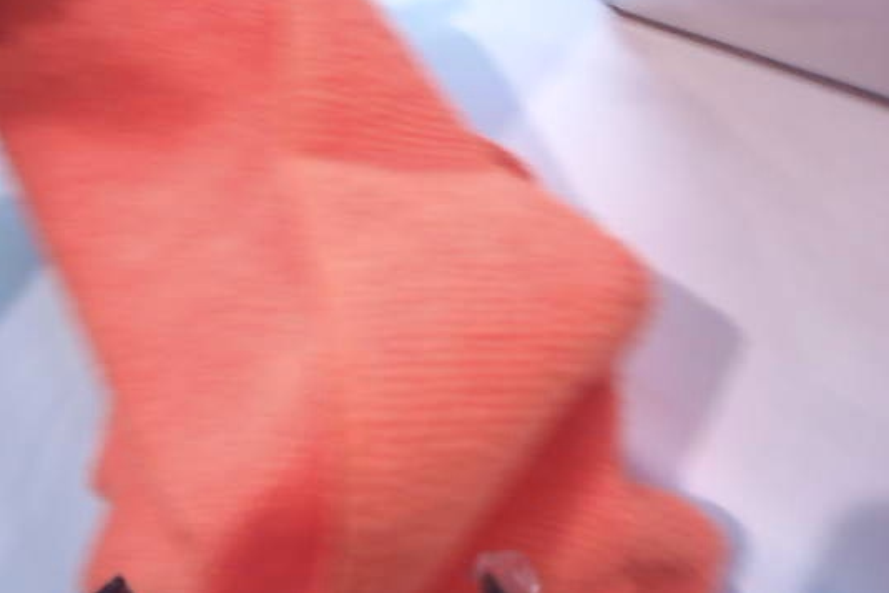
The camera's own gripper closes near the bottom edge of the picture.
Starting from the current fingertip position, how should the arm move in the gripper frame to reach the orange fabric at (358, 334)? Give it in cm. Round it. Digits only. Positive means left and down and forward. (0, -1, 4)
